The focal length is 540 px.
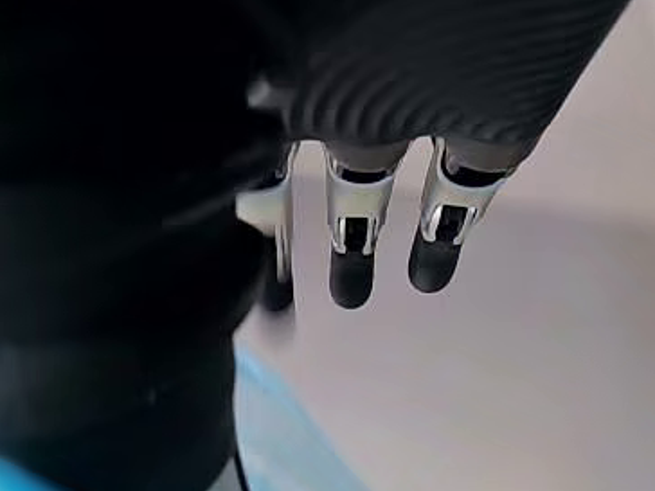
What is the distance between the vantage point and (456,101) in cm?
6.5

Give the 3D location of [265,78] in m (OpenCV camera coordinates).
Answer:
(-0.006, -0.015, 0.051)

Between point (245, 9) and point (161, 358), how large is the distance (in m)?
0.035

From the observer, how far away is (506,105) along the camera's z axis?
7.2 cm

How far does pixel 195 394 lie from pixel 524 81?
5.3 centimetres

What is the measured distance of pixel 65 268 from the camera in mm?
48

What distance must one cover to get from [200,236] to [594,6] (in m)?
0.045

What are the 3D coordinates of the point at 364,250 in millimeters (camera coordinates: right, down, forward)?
(10, 2, 157)

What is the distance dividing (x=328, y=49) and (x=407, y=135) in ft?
0.064

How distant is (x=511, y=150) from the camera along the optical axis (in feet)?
0.344

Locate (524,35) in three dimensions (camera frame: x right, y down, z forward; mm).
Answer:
(19, -21, 58)

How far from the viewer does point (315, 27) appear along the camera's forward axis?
5.1 centimetres

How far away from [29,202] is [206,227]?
0.015 metres

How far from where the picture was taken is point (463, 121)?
0.233ft

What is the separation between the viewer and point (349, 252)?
0.508ft

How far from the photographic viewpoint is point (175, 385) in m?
0.060

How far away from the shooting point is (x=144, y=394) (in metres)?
0.059
